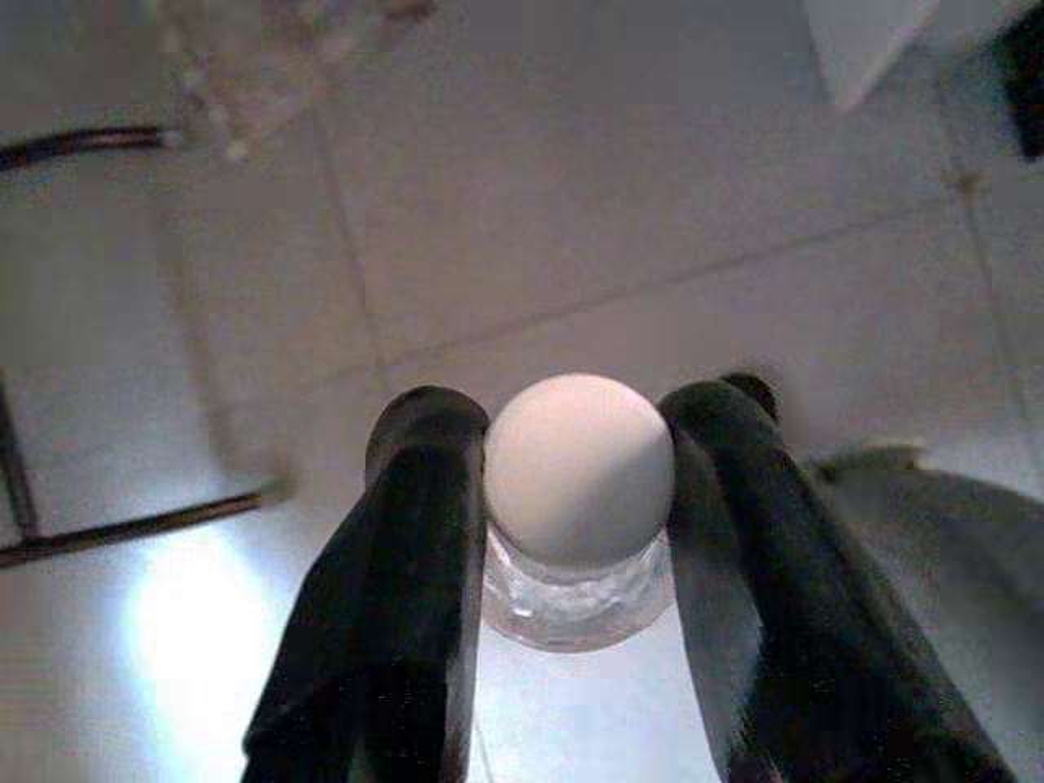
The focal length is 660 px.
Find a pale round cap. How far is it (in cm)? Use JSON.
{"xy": [578, 449], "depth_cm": 8.4}
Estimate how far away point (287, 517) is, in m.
0.757
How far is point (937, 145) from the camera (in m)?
0.583
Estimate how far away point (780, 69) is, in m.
0.605
